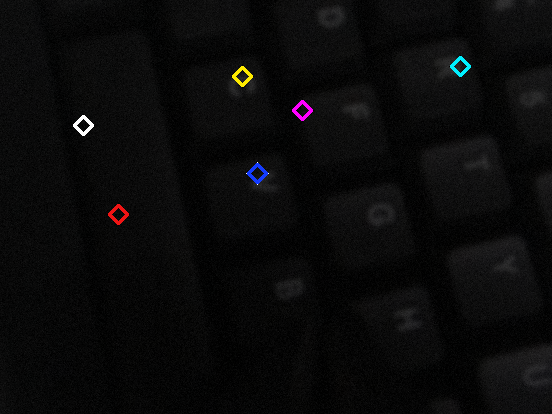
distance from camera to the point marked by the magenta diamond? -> about 13.2 centimetres
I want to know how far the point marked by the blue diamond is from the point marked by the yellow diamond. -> about 1.8 centimetres
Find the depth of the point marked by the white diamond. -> about 13.3 centimetres
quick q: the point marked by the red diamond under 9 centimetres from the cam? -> no
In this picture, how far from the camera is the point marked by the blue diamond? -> about 13.0 centimetres
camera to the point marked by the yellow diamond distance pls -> about 13.3 centimetres
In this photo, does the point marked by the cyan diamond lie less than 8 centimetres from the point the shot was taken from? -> no
